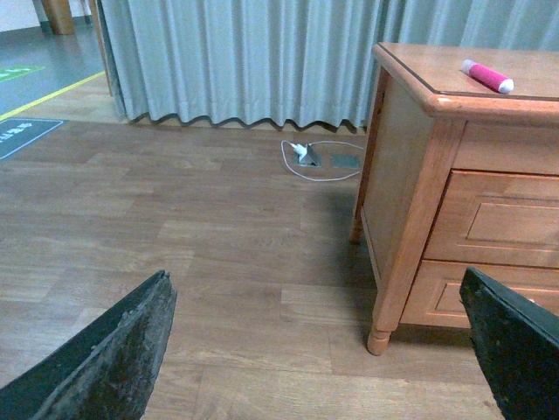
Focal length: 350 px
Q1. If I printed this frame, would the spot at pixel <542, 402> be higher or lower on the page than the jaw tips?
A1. Lower.

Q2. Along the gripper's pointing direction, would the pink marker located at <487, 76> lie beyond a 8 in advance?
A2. Yep.

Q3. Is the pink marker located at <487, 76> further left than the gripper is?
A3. Nope.

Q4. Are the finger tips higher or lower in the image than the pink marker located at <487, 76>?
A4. Lower.

